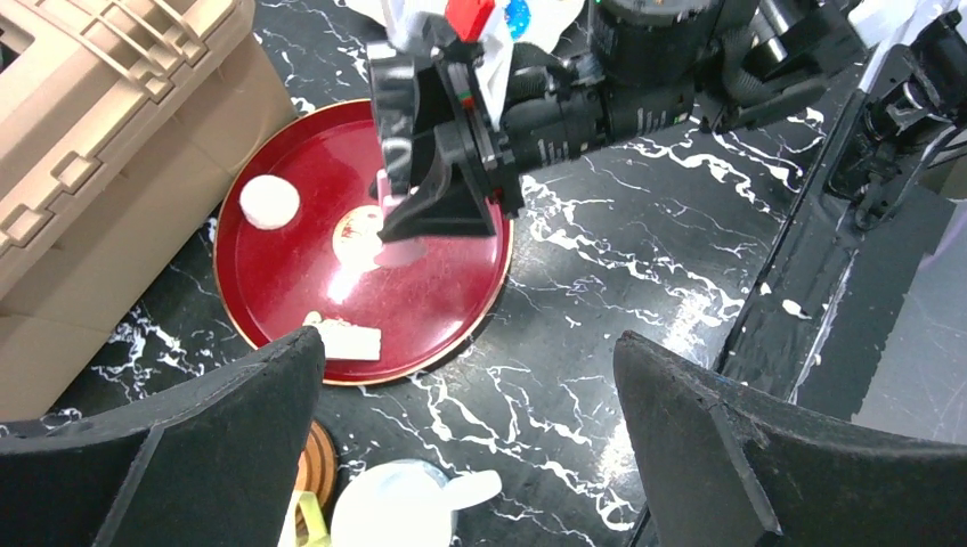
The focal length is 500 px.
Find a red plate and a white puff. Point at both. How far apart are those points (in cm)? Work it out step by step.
Red plate: pixel (297, 270), depth: about 50.6 cm
White puff: pixel (270, 194), depth: about 50.5 cm
Gap across the image: about 8.3 cm
Depth gap = 50.6 - 50.5 = 0.1 cm
Total distance = sqrt(gap across the image^2 + depth gap^2) = sqrt(8.3^2 + 0.1^2) = 8.3 cm
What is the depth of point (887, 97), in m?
0.475
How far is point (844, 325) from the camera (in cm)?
45.7
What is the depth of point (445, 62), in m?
0.245
